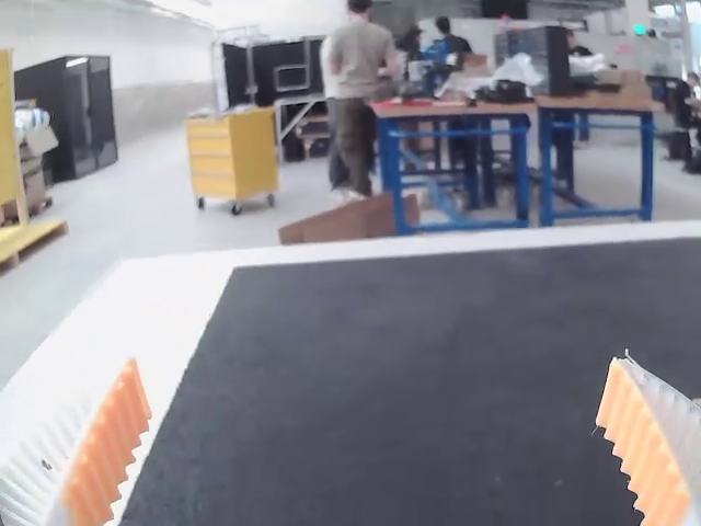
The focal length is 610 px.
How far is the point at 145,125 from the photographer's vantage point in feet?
23.893

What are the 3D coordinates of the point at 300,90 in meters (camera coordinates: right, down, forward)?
(-0.895, -2.124, 6.696)

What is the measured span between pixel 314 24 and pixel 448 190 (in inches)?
159.70

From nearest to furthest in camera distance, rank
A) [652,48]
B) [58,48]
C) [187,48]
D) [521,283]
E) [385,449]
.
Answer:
1. [385,449]
2. [521,283]
3. [58,48]
4. [652,48]
5. [187,48]

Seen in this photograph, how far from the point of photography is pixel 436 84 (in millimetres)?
3142

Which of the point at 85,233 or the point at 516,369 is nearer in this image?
the point at 516,369

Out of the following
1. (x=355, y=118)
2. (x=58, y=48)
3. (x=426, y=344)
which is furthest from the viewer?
(x=58, y=48)

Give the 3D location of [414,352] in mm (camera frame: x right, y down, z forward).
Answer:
(40, 85, 650)

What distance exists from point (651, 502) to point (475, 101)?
9.467 ft

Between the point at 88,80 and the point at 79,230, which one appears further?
the point at 88,80

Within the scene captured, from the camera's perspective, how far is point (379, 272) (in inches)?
35.53

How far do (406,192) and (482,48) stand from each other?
1.993 m

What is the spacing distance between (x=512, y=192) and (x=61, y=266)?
327.3 cm

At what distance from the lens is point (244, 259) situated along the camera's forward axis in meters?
1.004

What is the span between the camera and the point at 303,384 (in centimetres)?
59.3

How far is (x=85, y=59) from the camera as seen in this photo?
19.341ft

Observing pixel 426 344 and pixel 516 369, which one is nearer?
pixel 516 369

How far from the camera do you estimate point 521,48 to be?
3020 mm

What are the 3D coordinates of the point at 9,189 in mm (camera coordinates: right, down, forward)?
(-2956, -680, 3931)

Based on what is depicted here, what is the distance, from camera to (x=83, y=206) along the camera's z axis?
519.1cm

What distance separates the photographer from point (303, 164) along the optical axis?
6.460m

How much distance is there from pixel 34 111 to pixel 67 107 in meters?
1.165

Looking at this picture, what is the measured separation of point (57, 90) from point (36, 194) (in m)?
1.610
